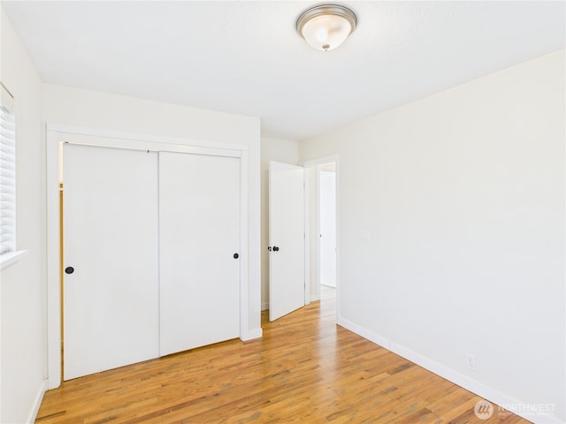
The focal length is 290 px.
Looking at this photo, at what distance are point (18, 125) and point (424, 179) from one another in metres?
3.12

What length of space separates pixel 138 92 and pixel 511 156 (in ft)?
10.1

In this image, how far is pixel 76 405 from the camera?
2.19m

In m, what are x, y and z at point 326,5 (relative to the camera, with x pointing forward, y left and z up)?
(1.50, -0.22, 1.05)

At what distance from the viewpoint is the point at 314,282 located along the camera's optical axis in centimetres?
480

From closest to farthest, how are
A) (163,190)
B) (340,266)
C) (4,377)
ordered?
1. (4,377)
2. (163,190)
3. (340,266)

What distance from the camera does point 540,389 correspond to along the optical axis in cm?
200

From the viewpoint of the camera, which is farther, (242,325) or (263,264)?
(263,264)

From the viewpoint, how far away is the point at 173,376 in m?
2.58

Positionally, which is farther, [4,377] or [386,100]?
[386,100]

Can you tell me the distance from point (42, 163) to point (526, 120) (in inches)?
145

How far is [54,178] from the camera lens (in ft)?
7.95

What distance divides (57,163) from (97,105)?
2.01 feet

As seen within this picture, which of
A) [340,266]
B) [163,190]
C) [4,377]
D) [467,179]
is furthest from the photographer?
[340,266]

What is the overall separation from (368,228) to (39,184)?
10.2 ft

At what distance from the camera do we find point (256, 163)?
339 centimetres

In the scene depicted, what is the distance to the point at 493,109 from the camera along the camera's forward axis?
2.25 meters

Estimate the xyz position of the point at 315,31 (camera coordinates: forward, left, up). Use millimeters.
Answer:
(1630, -179, 1001)

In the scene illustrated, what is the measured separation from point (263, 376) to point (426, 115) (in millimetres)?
2783

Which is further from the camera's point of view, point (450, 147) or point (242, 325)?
point (242, 325)

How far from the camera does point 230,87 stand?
2.54m

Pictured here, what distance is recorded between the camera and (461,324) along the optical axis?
8.06ft

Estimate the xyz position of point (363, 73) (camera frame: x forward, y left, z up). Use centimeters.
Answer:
(228, -62, 107)
